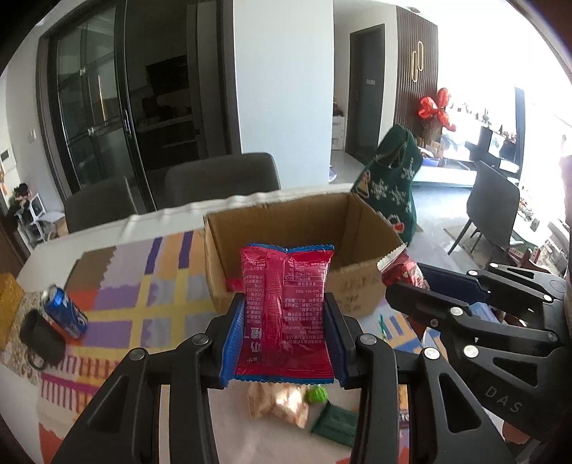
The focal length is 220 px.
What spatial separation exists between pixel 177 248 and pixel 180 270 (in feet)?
0.245

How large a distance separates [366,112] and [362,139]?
0.462m

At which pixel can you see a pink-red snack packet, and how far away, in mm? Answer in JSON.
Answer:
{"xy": [286, 303], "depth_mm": 111}

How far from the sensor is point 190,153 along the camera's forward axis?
112.60 inches

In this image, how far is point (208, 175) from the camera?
0.632 metres

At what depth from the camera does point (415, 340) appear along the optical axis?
0.927ft

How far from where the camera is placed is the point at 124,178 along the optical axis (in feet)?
2.078

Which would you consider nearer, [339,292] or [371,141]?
[339,292]

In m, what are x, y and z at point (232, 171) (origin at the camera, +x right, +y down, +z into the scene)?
(-0.157, -0.221, 0.645)

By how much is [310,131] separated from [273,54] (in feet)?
1.842

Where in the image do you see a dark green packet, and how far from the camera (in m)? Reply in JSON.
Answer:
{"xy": [336, 427], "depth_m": 0.192}

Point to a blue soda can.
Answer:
(66, 312)

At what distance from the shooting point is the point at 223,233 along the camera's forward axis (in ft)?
1.035

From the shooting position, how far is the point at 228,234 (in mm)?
318

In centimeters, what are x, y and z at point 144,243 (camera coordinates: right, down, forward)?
(-35.6, 0.2, 48.5)

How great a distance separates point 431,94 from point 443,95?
0.554ft

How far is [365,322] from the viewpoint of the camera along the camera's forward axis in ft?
1.049

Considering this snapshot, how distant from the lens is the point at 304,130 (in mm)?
1259

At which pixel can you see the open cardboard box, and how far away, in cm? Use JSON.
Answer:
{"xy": [304, 228], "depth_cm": 35.2}

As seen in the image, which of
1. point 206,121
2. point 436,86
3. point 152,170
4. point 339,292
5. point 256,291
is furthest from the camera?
point 152,170

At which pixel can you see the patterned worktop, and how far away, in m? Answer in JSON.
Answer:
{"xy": [136, 286], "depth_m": 0.378}

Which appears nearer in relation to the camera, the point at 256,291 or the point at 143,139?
the point at 256,291
